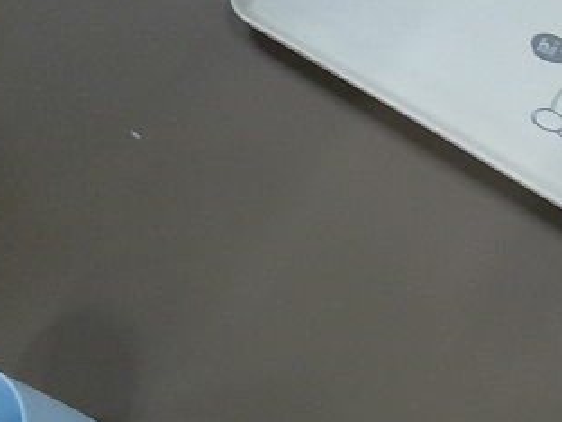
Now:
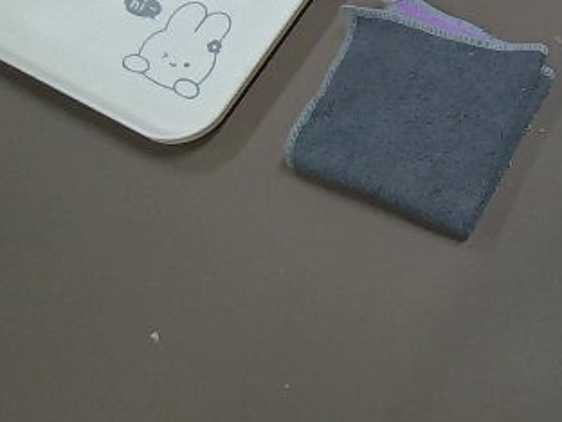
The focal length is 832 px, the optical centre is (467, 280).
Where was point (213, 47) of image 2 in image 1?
out of view
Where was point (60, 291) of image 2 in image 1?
[469, 393]
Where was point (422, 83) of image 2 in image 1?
out of view
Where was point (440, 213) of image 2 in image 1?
out of view
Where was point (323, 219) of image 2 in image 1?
out of view
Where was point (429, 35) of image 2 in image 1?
out of view
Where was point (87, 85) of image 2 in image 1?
[491, 142]
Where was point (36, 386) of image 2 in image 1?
out of view
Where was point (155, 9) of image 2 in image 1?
out of view
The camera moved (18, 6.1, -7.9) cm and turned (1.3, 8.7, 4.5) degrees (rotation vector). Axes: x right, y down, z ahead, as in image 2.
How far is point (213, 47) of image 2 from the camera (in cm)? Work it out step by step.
In image 1: out of view, so can't triangulate
Estimated depth ≈ 52.9 cm
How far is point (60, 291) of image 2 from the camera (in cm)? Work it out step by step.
In image 1: (469, 393)
Lens distortion: small
Corrected for the turn = (469, 393) rotated by (-1.3, -8.7, -4.5) degrees = (351, 418)
Shift in x = 351 − 60 = 291 px
Pixels from centre = 351 − 467 = -116 px
Depth = (focal length × move right − pixels from centre × move ahead) / shift = (832 × 18 − (-116) × (-7.9)) / 291 = (14976 − 916.4) / 291 = 14059.6 / 291 = 48.3 cm
